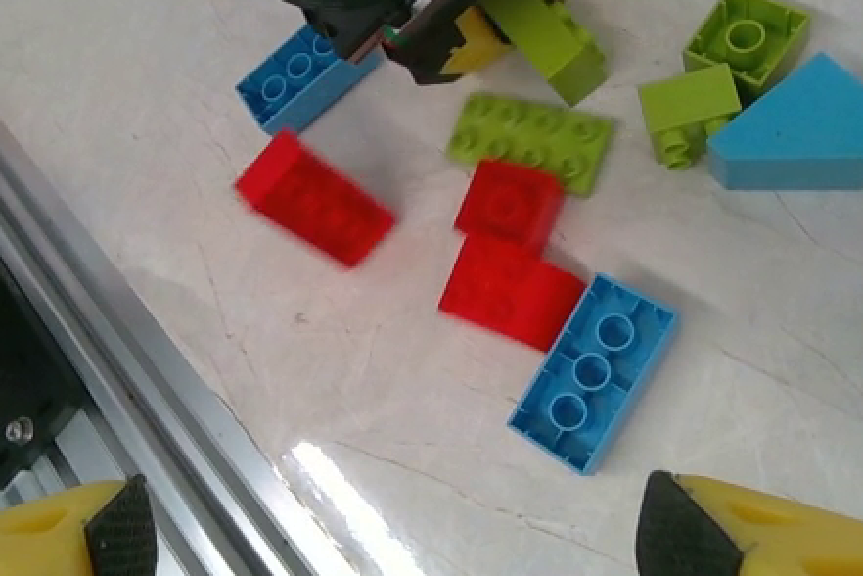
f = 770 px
Prompt: If you want to line up with the red lego at (288,185), is it a left or a right move?
Response: left

Prompt: Is the blue brick at (601,361) leftward or rightward of the gripper?
Response: right

Prompt: Along the approach direction, how far must the gripper still advance to reach the blue brick at (601,361)?
Response: 152 millimetres

